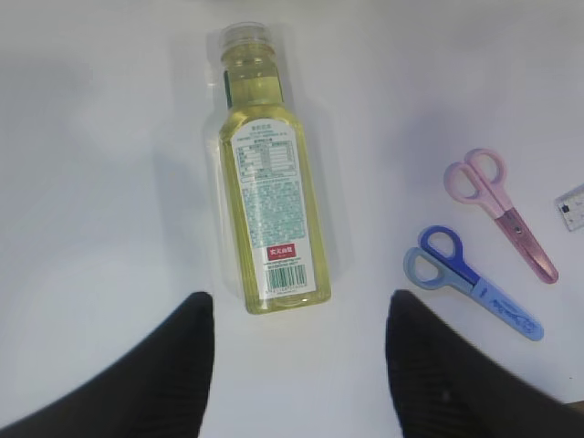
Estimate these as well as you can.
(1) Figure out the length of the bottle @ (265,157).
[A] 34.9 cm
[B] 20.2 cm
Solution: B
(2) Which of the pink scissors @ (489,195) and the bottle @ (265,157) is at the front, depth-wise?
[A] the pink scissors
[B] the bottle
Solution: B
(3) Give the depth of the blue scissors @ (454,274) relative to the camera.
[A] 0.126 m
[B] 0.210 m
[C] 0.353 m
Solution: C
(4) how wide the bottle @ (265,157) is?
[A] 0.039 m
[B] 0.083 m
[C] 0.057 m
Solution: C
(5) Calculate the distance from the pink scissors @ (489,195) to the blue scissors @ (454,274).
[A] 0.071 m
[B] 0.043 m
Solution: A
